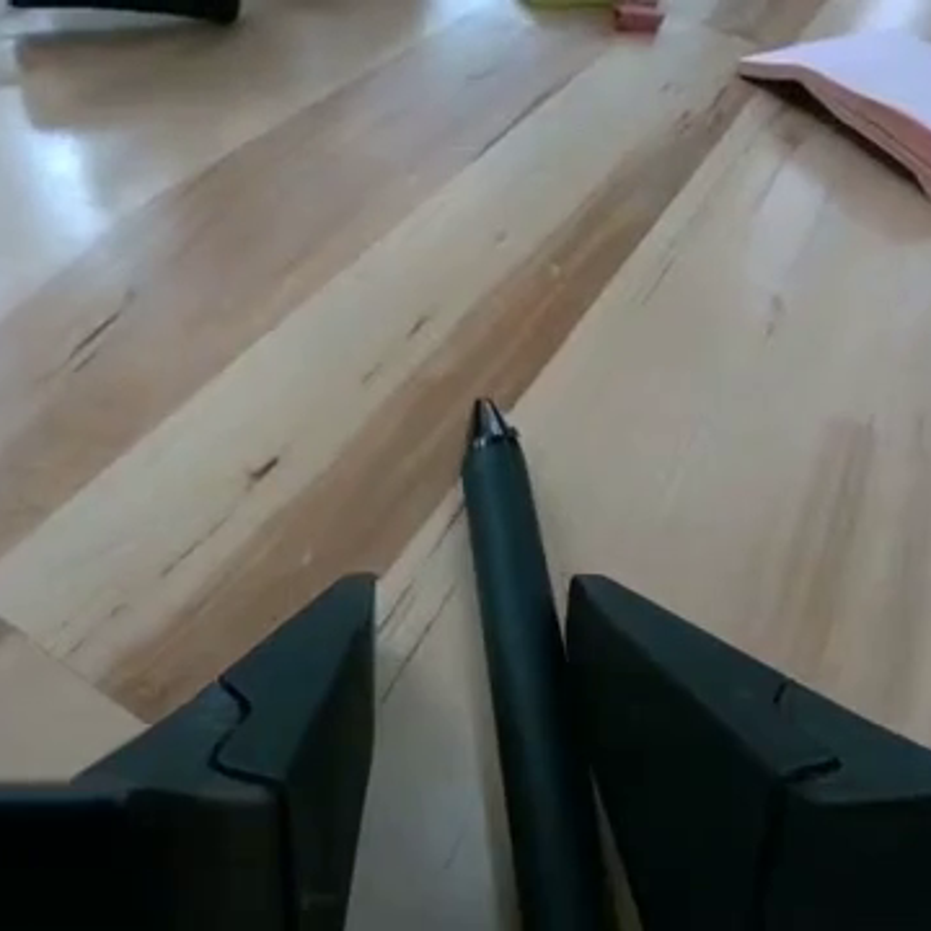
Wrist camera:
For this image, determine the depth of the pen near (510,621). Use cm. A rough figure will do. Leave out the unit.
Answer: 11
